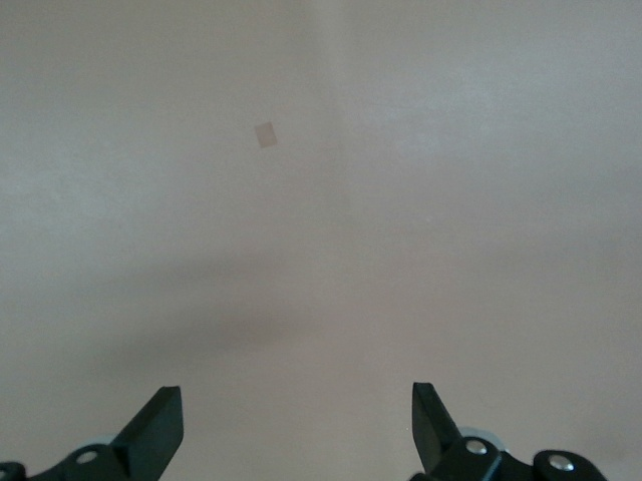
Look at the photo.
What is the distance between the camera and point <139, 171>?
0.508 m.
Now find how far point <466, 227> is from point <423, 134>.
0.138 m.
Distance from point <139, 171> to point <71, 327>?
0.243 m.
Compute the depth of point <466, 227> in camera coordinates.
0.527 m.
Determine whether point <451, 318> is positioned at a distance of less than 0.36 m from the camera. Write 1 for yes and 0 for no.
0
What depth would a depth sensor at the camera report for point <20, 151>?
0.500 m.
